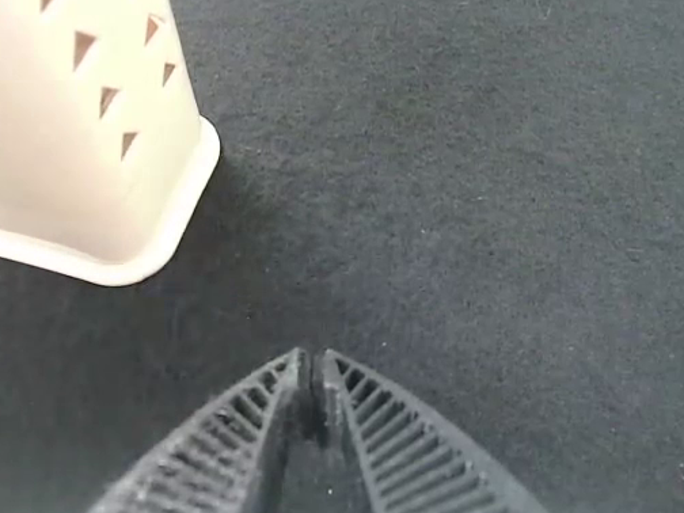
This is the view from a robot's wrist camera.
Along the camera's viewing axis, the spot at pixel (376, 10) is 24.1 centimetres out.
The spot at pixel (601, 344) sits 17.7 centimetres from the camera.
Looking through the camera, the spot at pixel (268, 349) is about 17.6 centimetres away.
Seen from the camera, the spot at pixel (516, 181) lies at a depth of 20.4 centimetres.
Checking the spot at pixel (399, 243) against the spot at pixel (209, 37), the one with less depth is the spot at pixel (399, 243).
